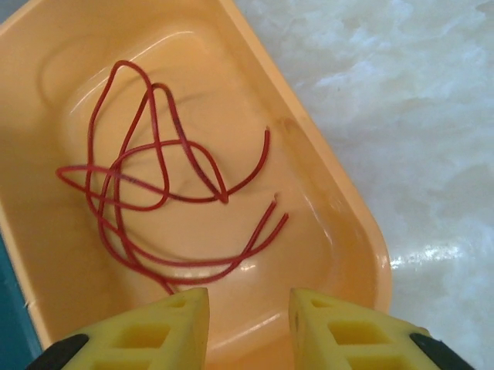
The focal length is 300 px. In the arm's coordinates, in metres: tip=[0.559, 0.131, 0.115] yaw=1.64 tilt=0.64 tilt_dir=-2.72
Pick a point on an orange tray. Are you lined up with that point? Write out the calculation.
Orange tray: at (196, 46)
Where the gripper would land, going straight down: (287, 268)
Offset right in the picture ≈ -0.059 m
Offset up in the picture ≈ 0.150 m
Picture right, in the arm's axes = (cos(yaw), sin(yaw)) = (cos(1.64), sin(1.64)) = (-0.069, 0.998)
Picture up, in the arm's axes = (-sin(yaw), cos(yaw)) = (-0.998, -0.069)
Move = offset right * picture right + offset up * picture up = -0.059 * (-0.069, 0.998) + 0.150 * (-0.998, -0.069) = (-0.146, -0.069) m
Goal = tip + move = (0.559, 0.131) + (-0.146, -0.069) = (0.413, 0.062) m
Length of the move = sqrt((-0.146)^2 + (-0.069)^2) = 0.161 m
Lined up (within 0.02 m)? 0.161 >= 0.02, so no
